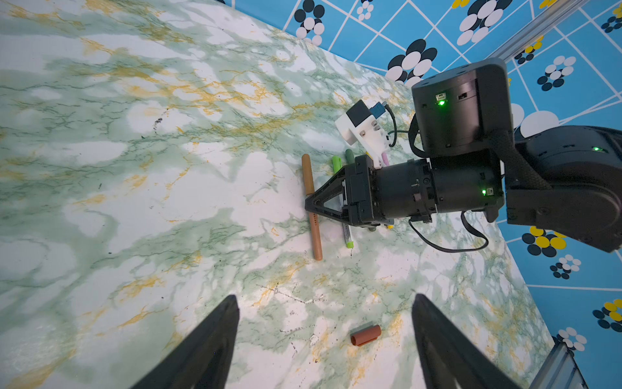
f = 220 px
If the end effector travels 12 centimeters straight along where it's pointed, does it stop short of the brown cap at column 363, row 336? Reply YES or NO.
NO

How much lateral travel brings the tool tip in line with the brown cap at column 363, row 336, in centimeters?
From here, 4.9 centimeters right.

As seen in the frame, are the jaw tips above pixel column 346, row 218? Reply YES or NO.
NO.

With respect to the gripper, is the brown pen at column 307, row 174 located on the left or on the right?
From what I can see, left.

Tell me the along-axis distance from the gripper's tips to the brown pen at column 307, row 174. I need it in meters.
Close to 0.220 meters.

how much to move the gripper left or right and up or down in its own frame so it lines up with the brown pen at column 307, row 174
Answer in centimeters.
The gripper should go 2.0 centimeters left and 4.5 centimeters down.

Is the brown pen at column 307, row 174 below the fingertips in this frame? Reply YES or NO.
NO.

